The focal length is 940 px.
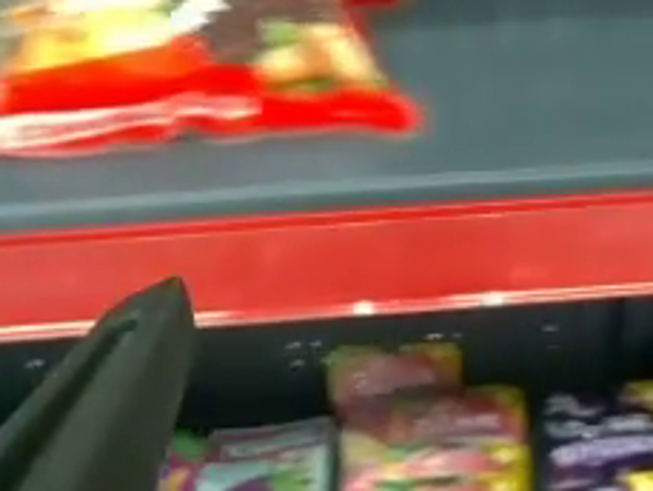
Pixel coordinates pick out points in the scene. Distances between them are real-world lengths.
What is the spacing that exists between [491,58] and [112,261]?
0.187 m

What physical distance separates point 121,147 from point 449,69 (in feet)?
0.467

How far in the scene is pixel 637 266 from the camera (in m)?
0.344

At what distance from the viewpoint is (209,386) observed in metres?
0.828

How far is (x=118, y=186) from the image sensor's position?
37.9 centimetres

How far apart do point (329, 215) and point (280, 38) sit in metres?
0.078

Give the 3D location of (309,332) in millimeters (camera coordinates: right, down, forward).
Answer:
(-10, 74, 802)

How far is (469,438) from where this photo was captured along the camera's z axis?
0.720 metres

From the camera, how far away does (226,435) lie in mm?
798

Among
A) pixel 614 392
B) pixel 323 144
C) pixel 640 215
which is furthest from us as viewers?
pixel 614 392

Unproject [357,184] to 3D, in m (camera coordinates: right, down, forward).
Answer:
(0.014, -0.022, 0.359)

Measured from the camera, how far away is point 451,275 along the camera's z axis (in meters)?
0.352

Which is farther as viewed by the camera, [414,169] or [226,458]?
[226,458]

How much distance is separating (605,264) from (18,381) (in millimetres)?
623

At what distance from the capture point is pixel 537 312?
2.496 feet

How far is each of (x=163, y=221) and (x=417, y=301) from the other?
97 millimetres

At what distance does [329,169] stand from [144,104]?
0.274 ft

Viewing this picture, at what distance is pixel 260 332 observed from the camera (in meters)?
0.809

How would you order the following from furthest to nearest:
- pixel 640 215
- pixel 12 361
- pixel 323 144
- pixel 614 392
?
pixel 12 361 > pixel 614 392 > pixel 323 144 > pixel 640 215

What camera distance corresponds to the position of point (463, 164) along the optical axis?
1.187ft

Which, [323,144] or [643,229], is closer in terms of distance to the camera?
[643,229]

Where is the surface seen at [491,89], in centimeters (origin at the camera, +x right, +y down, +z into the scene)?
(7.3, -6.6, 40.8)

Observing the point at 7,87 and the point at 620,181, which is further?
the point at 7,87
